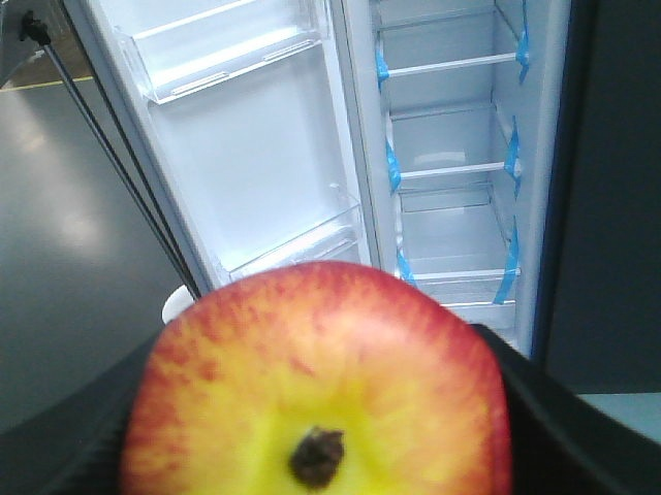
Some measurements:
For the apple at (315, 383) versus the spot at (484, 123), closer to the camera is the apple at (315, 383).
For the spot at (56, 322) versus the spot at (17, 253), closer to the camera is the spot at (56, 322).
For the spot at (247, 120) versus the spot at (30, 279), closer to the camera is the spot at (247, 120).
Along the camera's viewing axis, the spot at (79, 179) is 2.90 m out.
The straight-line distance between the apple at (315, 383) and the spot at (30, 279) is 2.54 m.
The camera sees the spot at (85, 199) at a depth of 2.71 m.
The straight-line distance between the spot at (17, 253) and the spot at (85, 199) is 0.43 m.
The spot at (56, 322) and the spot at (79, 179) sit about 1.19 m from each other.
